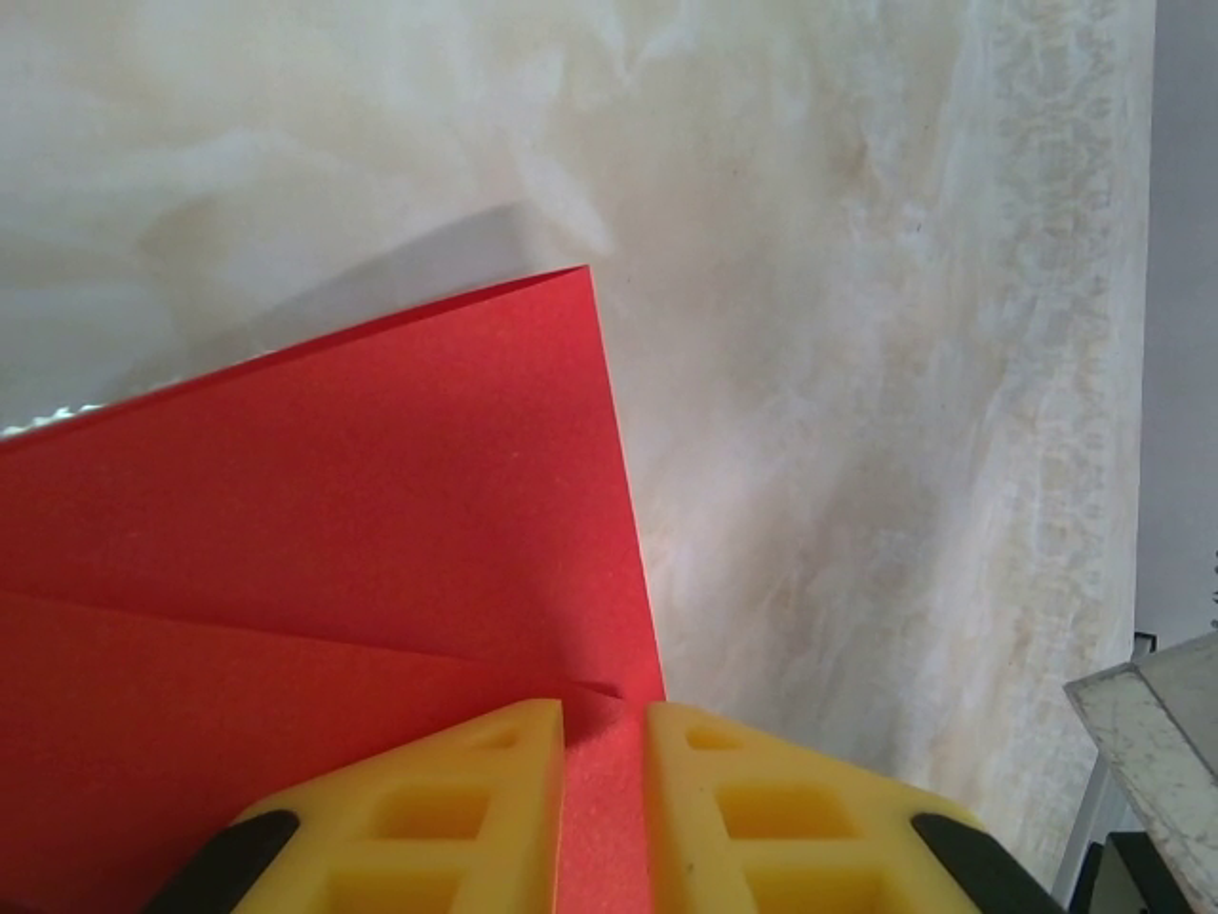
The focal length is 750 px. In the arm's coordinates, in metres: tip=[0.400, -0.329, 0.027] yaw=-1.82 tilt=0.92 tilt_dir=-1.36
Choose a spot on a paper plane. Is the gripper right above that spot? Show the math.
Paper plane: at (343, 553)
Spot straight below the gripper: (568, 723)
Error right in the picture ~ -0.031 m
Error up in the picture ~ 0.027 m
Picture right, in the arm's axes = (cos(yaw), sin(yaw)) = (cos(-1.82), sin(-1.82)) = (-0.247, -0.969)
Picture up, in the arm's axes = (-sin(yaw), cos(yaw)) = (0.969, -0.247)
Move = error right * picture right + error up * picture up = -0.031 * (-0.247, -0.969) + 0.027 * (0.969, -0.247) = (0.034, 0.023) m
Goal = tip + move = (0.400, -0.329) + (0.034, 0.023) = (0.434, -0.306) m
Length of the move = sqrt(0.034**2 + 0.023**2) = 0.041 m
Lined up (within 0.02 m)? 0.041 >= 0.02, so no
